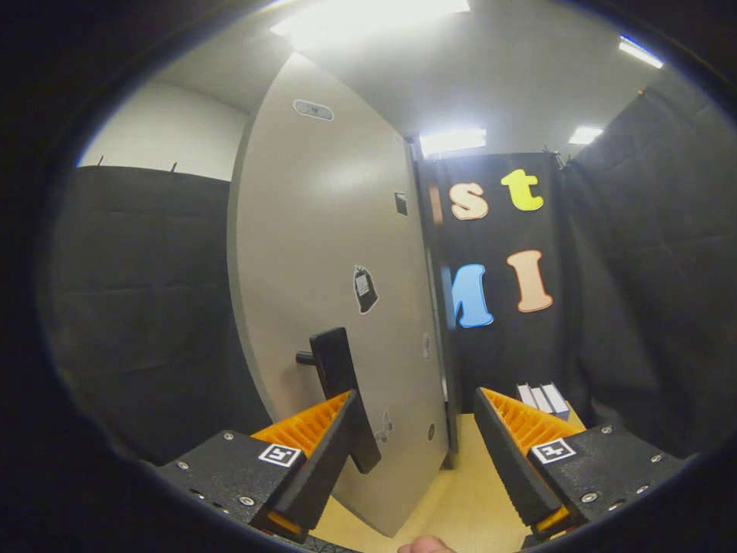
Q: distance between the spot at pixel x=507, y=160 and the spot at pixel x=504, y=180?
a) 4.2 cm
b) 15.5 cm
c) 2.2 cm
d) 8.1 cm
Answer: b) 15.5 cm
Report the depth value at the spot at pixel x=461, y=239.
a) 191.9 cm
b) 99.7 cm
c) 51.8 cm
Answer: b) 99.7 cm
distance camera the spot at pixel x=504, y=180
a) 59.0 cm
b) 97.9 cm
Answer: b) 97.9 cm
From this vantage point, how far off is the spot at pixel x=507, y=160?
a) 99.3 cm
b) 165.2 cm
Answer: a) 99.3 cm
Please compute the straight-line distance between the spot at pixel x=461, y=239 and the spot at pixel x=507, y=234.
a) 13.0 cm
b) 20.6 cm
Answer: b) 20.6 cm
The spot at pixel x=507, y=234 or the spot at pixel x=610, y=379: which one is nearer the camera?
a) the spot at pixel x=610, y=379
b) the spot at pixel x=507, y=234
Answer: a) the spot at pixel x=610, y=379
